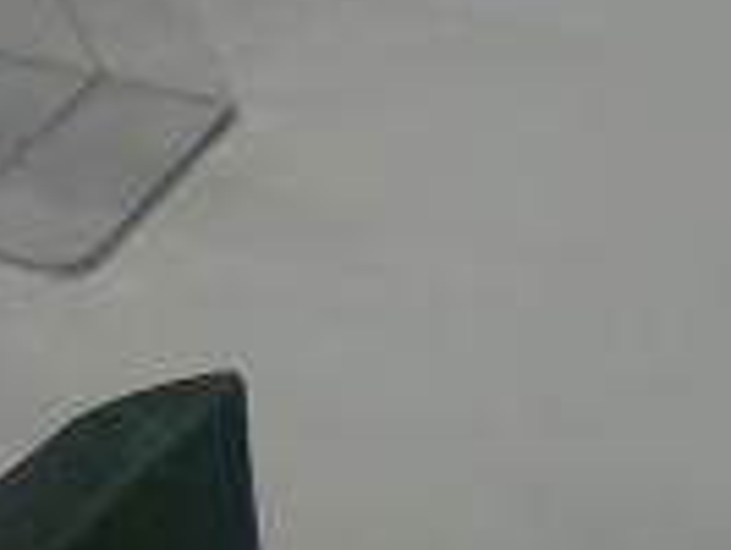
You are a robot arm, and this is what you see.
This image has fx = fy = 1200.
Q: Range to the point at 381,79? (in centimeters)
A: Depth: 28.9 cm.
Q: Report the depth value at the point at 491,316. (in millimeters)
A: I'd estimate 228 mm.
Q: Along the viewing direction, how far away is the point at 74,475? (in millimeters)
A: Close to 81 mm.
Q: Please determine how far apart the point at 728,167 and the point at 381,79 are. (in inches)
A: Estimated: 3.5 in.
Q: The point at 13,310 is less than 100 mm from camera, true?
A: No.
